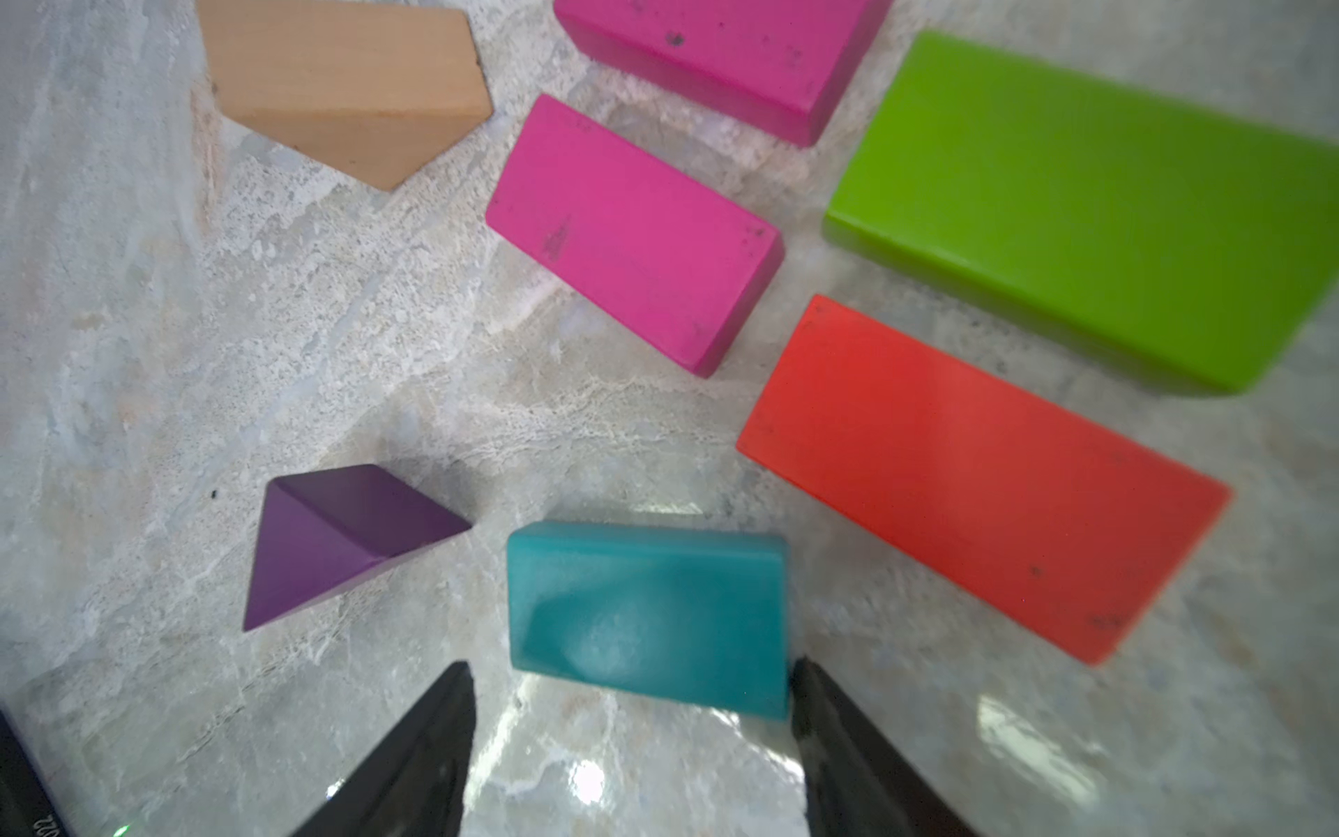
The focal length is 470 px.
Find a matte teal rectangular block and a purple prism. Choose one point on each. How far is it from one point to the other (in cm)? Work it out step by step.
Matte teal rectangular block: pixel (653, 612), depth ≈ 9.3 cm
Purple prism: pixel (346, 521), depth ≈ 11.0 cm
Gap in the image plane ≈ 7.3 cm
Depth gap = 11.0 − 9.3 = 1.7 cm
Straight-line distance = √(gap in the image plane² + depth gap²) = √(7.3² + 1.7²) = 7.5 cm
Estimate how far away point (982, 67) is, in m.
0.07
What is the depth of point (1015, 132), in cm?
7.1
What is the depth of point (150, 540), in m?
0.19
